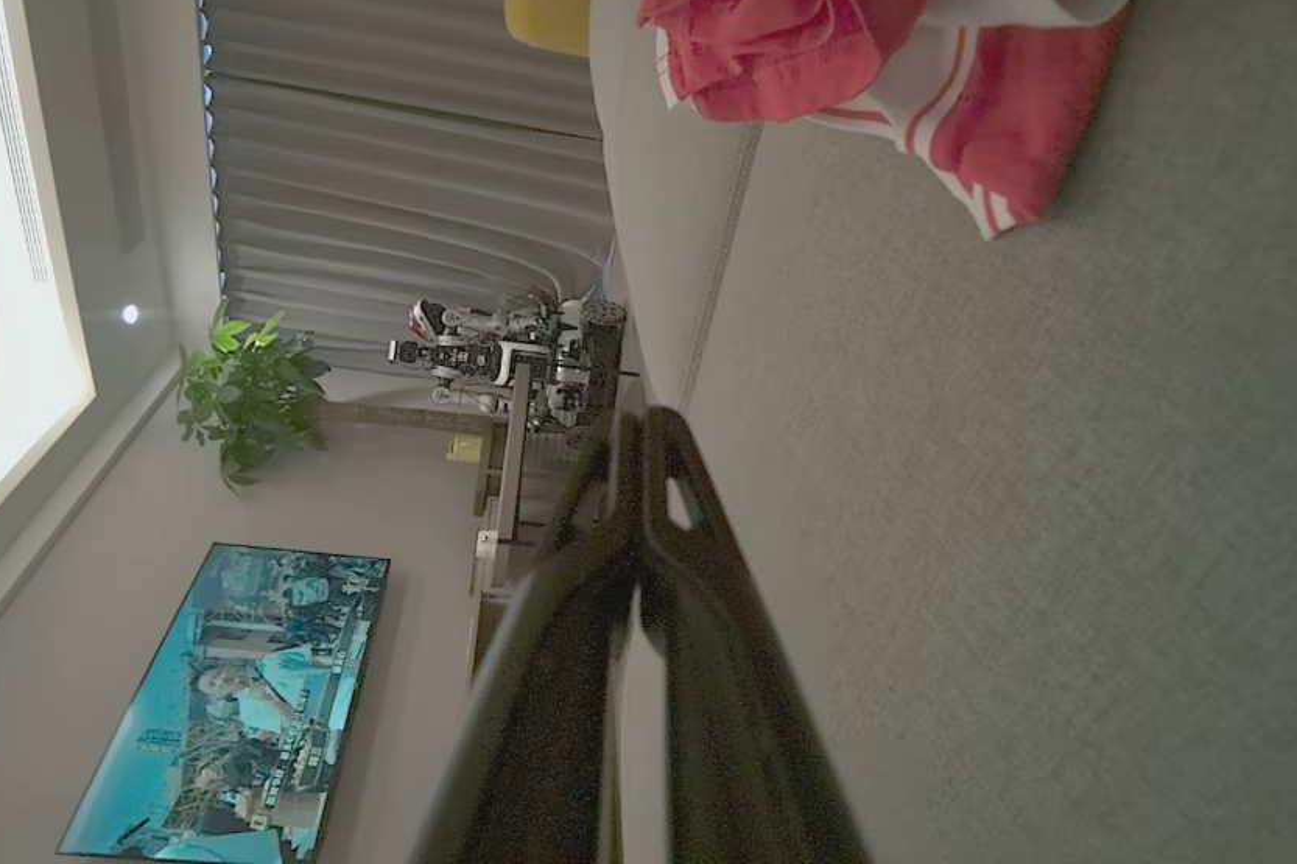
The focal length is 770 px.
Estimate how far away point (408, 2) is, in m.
3.557
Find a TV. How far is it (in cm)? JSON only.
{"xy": [215, 776], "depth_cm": 239.4}
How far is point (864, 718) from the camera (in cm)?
27.0
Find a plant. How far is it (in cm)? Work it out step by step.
Pixel: (249, 394)
Edge pixels: (247, 485), (256, 330)
Span in pixels = sqrt((256 - 247)^2 + (485 - 330)^2) = 155 px
True span: about 72.3 cm
Distance = focal length * true span / span in pixels = 770 * 72.3 / 155 = 359.2 cm
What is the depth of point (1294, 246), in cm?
14.5
